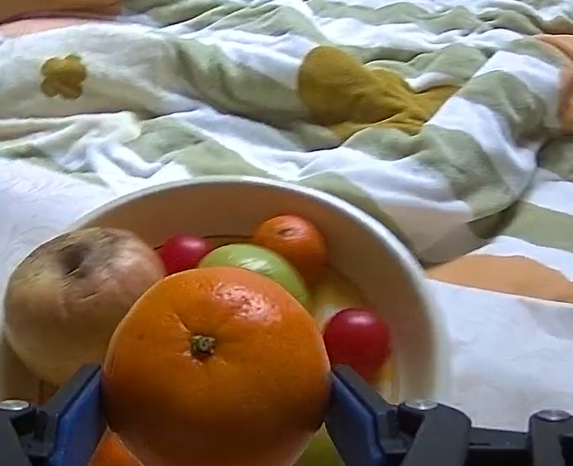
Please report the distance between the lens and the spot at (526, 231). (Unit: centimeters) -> roughly 56.4 cm
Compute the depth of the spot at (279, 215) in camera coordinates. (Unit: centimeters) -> roughly 30.0 cm
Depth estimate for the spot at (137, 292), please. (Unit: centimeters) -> roughly 22.5 cm
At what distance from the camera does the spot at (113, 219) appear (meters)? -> roughly 0.292 m
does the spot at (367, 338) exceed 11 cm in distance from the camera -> yes
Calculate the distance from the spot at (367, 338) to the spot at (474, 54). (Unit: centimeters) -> roughly 59.6 cm
